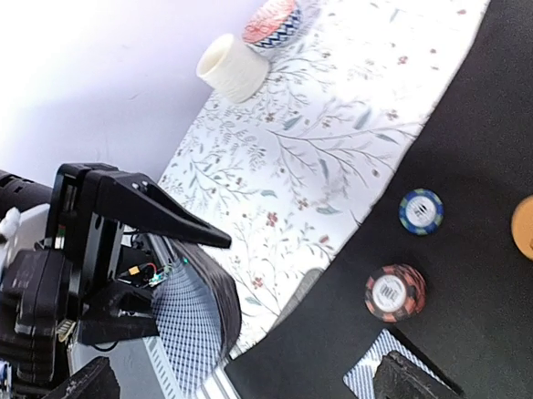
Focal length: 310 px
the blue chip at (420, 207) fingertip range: 21.8 cm
